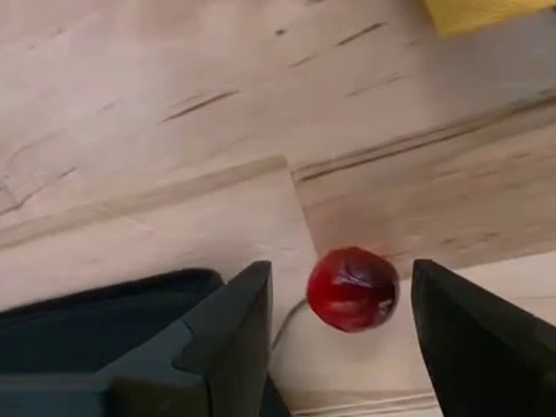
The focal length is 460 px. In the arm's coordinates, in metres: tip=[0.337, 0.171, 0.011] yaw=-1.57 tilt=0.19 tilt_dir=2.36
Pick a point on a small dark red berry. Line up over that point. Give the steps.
Small dark red berry: at (351, 289)
Where the gripper would land: (349, 276)
Gap right in the picture ≈ 0.001 m
Gap up in the picture ≈ -0.003 m
Picture right, in the arm's axes = (cos(yaw), sin(yaw)) = (cos(-1.57), sin(-1.57)) = (0.001, -1.000)
Picture up, in the arm's axes = (-sin(yaw), cos(yaw)) = (1.000, 0.001)
Move = gap right × picture right + gap up × picture up = 0.001 × (0.001, -1.000) + (-0.003) × (1.000, 0.001) = (-0.003, -0.001) m
Target = tip + move = (0.337, 0.171) + (-0.003, -0.001) = (0.334, 0.170) m
Distance to move = √((-0.003)² + (-0.001)²) = 0.003 m
Lined up to begin with (within 0.02 m)? 0.003 < 0.02, so yes
